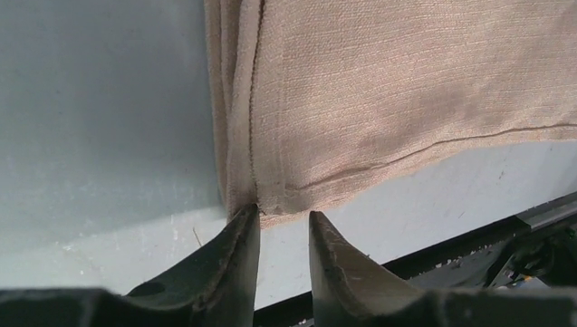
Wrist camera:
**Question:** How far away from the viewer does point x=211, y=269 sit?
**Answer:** 87 millimeters

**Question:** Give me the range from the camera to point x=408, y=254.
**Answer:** 288 millimeters

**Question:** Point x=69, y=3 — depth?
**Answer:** 91 millimeters

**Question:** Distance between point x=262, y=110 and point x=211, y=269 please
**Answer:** 61 millimeters

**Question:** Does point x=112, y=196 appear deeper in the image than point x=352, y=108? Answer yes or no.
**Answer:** no

